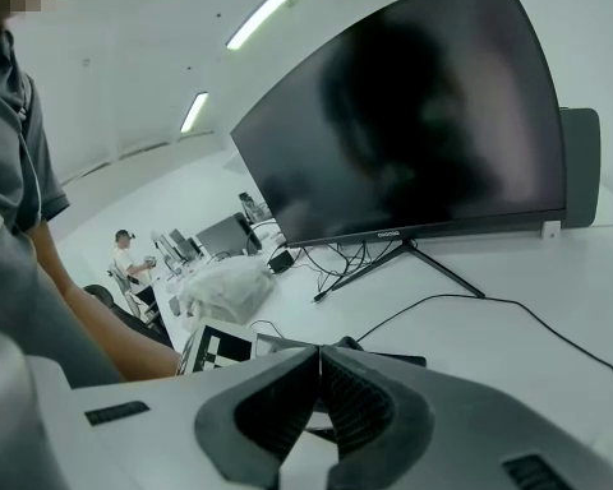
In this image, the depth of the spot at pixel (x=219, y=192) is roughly 4.34 meters.
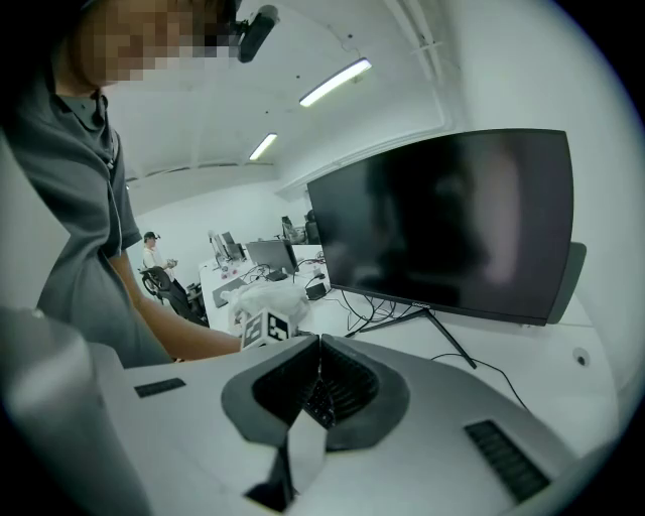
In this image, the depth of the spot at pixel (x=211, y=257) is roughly 3.33 meters.
